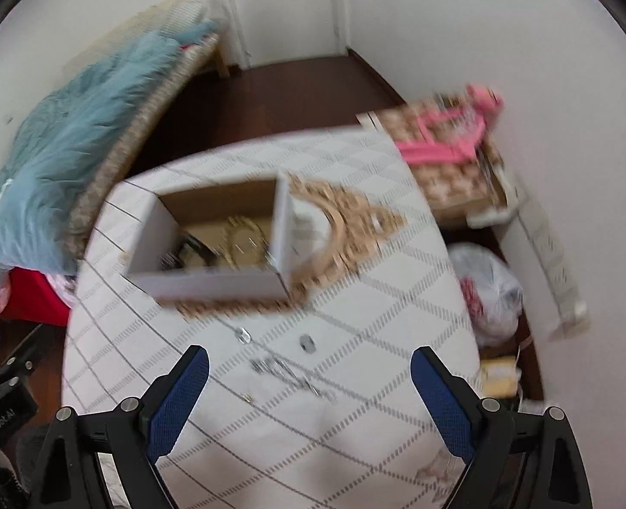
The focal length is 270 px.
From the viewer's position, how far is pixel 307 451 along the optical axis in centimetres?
19.7

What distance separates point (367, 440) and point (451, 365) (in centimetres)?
11.1

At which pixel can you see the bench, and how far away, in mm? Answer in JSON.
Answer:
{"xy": [354, 327], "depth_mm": 258}

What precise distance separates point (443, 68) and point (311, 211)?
35.78 inches

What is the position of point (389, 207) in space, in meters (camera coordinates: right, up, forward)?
(0.099, 0.062, 0.333)

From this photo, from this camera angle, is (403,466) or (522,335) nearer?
(403,466)

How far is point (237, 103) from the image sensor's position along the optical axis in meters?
1.471

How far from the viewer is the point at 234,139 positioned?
1.232 metres

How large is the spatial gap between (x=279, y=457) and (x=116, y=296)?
1.004ft

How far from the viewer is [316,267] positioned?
0.297 m

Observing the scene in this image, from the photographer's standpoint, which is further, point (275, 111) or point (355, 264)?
point (275, 111)

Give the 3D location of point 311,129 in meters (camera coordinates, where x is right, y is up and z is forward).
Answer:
(-0.007, 0.614, 1.206)

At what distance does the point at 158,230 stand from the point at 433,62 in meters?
1.111

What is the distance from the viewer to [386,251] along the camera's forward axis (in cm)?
30.0

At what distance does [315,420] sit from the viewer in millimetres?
213

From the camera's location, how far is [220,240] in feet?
1.076

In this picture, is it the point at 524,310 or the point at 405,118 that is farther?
the point at 405,118

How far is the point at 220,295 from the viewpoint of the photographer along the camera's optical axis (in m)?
0.271
